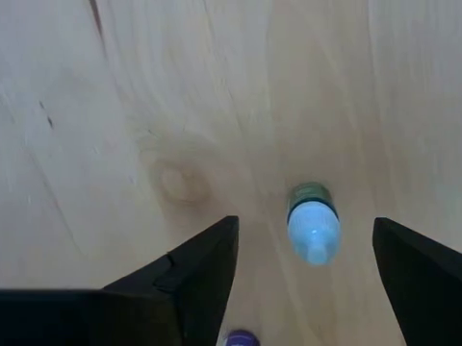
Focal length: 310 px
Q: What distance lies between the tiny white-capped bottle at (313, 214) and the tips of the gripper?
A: 0.8cm
